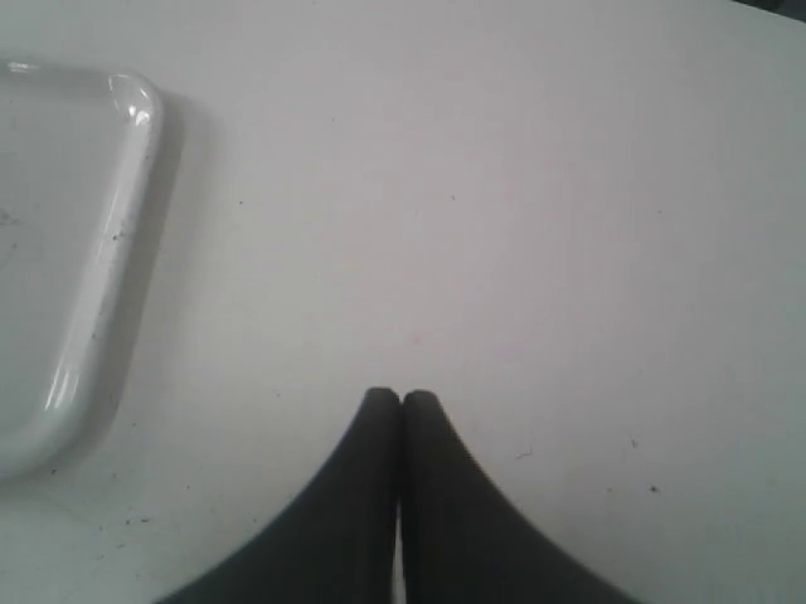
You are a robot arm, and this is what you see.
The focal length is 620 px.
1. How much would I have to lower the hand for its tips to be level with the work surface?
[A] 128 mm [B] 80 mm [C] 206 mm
A
